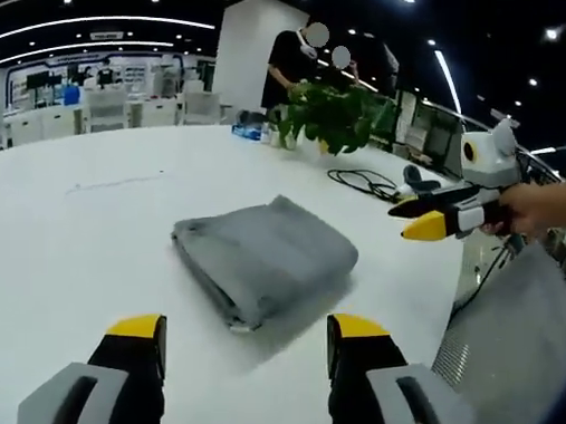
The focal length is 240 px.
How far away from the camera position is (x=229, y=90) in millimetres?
3194

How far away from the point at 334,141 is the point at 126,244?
2.063ft

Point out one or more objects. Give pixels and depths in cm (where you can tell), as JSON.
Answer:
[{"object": "grey terry-cloth towel", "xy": [265, 257], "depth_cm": 22.8}, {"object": "broad white table", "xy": [40, 239]}]

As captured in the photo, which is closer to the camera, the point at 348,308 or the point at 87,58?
the point at 348,308

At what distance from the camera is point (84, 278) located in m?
0.186

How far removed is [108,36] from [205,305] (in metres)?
6.755

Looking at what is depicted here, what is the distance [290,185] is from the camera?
0.560m

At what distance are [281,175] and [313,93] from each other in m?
0.336

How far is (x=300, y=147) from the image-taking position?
0.920 m

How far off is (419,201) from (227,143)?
706 millimetres

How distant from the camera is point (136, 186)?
0.396 m

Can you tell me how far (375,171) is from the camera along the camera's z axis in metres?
0.927

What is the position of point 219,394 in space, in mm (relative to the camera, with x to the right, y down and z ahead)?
(-45, 142, 139)

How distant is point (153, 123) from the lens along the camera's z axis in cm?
224.5

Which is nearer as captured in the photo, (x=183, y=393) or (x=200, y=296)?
(x=183, y=393)

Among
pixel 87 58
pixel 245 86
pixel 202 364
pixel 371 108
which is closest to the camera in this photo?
pixel 202 364

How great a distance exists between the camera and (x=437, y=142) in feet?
15.922

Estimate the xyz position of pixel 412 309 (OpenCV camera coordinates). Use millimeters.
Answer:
(179, 131, 268)
